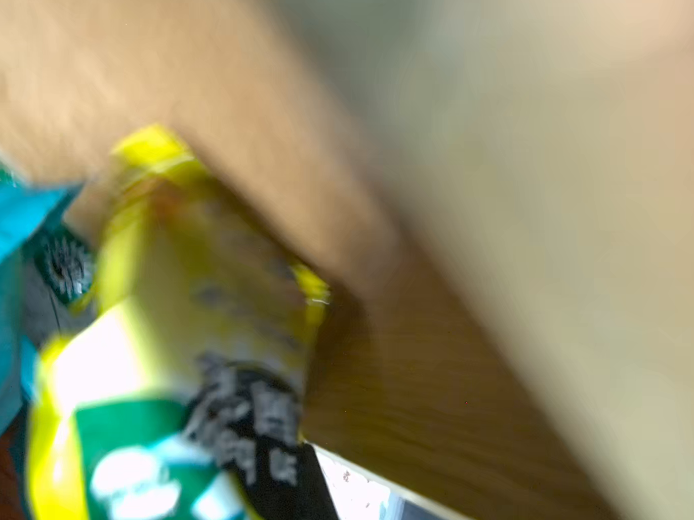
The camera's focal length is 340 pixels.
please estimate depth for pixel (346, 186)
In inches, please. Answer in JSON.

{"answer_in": 8.8}

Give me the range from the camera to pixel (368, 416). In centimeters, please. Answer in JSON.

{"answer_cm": 14.7}

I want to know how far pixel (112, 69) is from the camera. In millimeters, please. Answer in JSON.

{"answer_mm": 140}

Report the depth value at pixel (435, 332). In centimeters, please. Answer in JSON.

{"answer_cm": 15.8}

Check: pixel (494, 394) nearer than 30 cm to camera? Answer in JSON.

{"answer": true}

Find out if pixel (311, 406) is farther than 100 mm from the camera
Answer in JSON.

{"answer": true}

